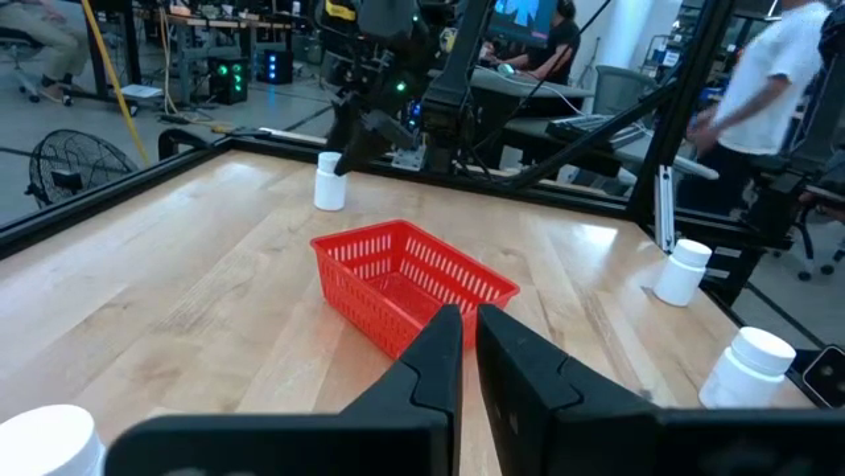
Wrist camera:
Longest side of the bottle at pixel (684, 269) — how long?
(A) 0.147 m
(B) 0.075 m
(B) 0.075 m

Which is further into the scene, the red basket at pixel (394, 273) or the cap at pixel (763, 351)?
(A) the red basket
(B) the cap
(A) the red basket

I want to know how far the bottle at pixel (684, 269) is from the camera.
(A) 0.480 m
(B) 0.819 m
(A) 0.480 m

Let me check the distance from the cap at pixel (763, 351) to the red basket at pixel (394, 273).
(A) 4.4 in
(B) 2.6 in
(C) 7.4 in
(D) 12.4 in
(D) 12.4 in

